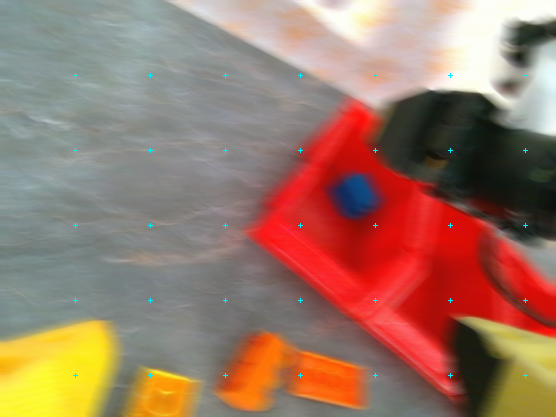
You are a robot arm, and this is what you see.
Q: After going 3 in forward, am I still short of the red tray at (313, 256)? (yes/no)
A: Yes.
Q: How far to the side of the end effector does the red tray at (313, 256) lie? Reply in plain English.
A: Measured sideways from the fingers, the position of the red tray at (313, 256) is 1.1 in to the right.
